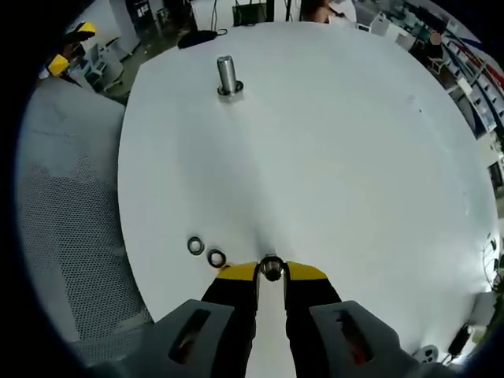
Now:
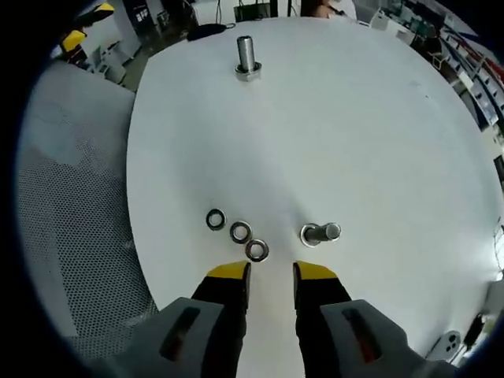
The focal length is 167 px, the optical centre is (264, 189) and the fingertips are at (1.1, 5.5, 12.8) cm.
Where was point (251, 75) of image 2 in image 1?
[233, 97]
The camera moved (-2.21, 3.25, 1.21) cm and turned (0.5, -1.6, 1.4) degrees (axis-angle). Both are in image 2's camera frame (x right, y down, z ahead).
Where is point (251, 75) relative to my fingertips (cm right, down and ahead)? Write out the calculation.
Same point in image 1: (233, 97)
Lens distortion: too large to triangulate
Depth ≈ 18.6 cm
Right of the camera ≈ -1.7 cm
Down from the camera ≈ -15.2 cm
Offset = (right, down, depth) − fingertips = (-1.7, -15.2, 18.6) − (1.1, 5.5, 12.8) = (-2.8, -20.7, 5.8) cm
Would the fingertips close on that exact spot? no
